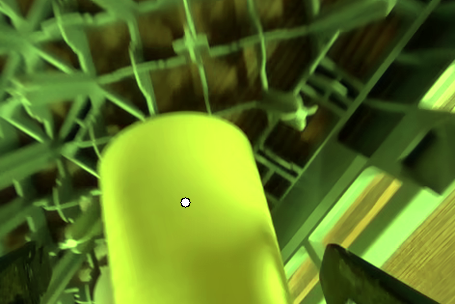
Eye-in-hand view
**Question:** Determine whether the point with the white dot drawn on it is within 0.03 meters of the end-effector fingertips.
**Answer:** Yes.

